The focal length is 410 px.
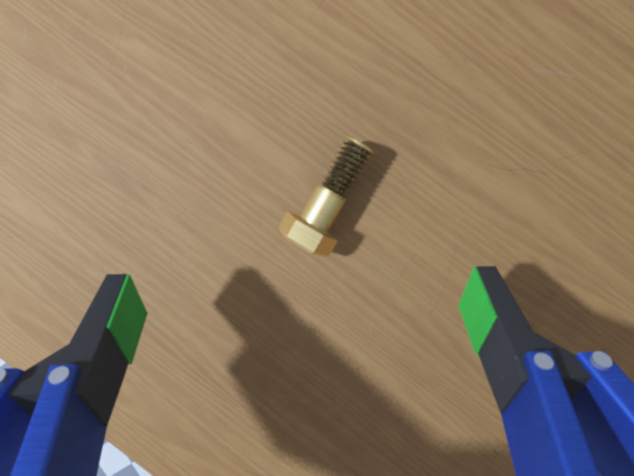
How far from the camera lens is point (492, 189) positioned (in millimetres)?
154

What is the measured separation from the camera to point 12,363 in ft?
0.59

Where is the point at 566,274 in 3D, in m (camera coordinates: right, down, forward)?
(0.093, 0.014, 0.155)

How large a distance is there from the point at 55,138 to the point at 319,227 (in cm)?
11.4

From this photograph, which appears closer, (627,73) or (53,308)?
(627,73)

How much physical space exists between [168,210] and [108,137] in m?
0.04

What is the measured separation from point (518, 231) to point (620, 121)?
0.05 meters

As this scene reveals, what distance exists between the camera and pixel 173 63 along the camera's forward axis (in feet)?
0.53

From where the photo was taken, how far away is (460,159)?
15.4 centimetres

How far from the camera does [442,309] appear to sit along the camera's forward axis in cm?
16.0

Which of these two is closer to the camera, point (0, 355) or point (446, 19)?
point (446, 19)

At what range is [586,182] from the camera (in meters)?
0.15

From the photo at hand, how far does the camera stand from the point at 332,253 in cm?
16.2

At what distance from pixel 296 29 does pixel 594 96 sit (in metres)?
0.11

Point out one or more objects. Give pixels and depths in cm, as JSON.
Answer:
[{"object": "bolt", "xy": [326, 202], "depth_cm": 14.5}]

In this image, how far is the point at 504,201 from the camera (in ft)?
0.51

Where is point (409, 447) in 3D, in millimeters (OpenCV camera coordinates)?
(37, 84, 167)
